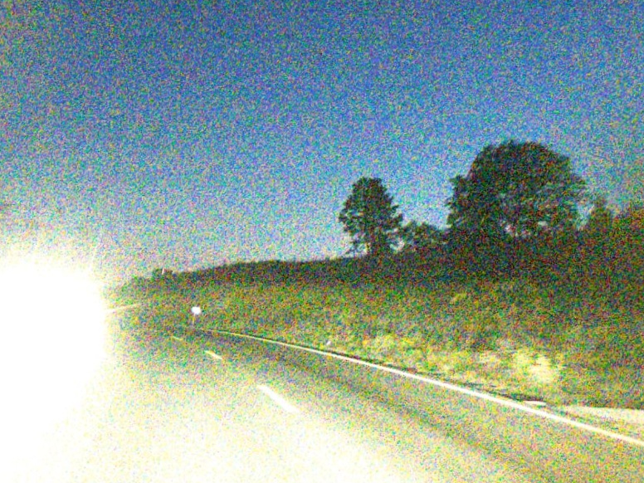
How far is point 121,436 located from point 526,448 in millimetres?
4693

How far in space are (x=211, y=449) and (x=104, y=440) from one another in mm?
1451

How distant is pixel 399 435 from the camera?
54.5ft

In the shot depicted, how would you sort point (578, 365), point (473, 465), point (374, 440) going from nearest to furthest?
point (473, 465)
point (374, 440)
point (578, 365)

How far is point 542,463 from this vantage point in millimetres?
13770

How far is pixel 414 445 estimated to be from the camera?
15.4 metres

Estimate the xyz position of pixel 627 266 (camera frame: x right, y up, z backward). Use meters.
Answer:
(10.88, -0.88, -48.84)

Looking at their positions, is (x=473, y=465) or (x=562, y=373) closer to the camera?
(x=473, y=465)

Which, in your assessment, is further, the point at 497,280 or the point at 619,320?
the point at 497,280

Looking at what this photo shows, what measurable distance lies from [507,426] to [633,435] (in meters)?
1.62

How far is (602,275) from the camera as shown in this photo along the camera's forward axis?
159ft

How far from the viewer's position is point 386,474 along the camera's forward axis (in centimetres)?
1257

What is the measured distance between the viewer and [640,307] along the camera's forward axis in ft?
136

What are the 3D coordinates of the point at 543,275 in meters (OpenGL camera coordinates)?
(9.14, -1.39, -56.31)

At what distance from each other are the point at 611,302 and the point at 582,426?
2439 centimetres

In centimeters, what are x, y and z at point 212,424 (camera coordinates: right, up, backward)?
(-143, -227, -1728)

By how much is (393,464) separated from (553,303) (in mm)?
37804

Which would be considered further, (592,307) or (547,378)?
(592,307)

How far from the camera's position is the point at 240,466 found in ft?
42.4

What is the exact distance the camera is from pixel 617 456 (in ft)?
48.6

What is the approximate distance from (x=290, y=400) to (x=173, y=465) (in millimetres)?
9452

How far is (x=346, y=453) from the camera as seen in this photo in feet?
46.6

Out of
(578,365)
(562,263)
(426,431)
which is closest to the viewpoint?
(426,431)
